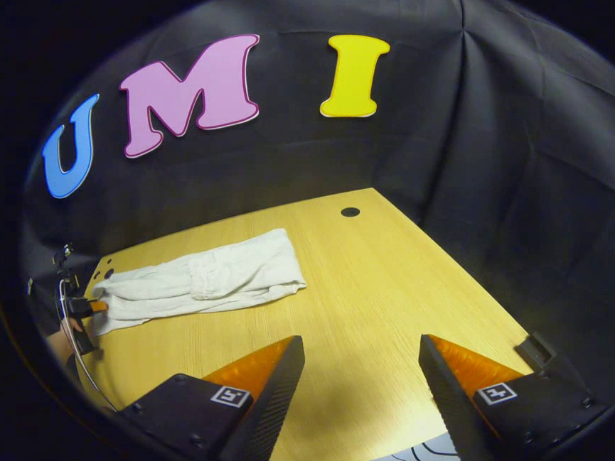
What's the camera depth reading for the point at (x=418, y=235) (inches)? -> 21.0
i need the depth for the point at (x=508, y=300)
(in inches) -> 23.4
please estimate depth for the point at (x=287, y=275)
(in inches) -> 17.7
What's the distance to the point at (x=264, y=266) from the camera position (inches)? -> 18.5
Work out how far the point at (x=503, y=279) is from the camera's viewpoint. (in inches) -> 24.1
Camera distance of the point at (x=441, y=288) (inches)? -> 14.9
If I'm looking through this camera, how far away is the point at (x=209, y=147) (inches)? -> 20.6
